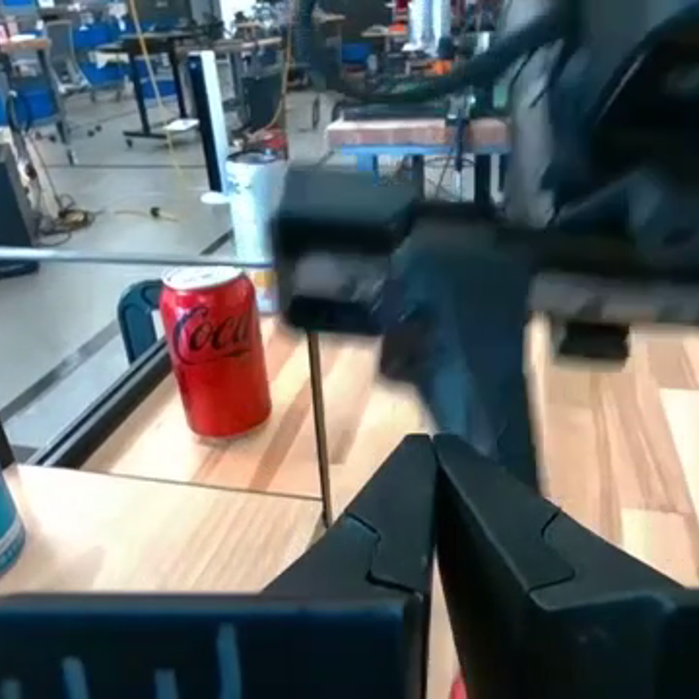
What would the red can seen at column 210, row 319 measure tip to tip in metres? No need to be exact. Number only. 0.12
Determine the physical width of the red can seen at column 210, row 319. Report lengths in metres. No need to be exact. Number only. 0.06
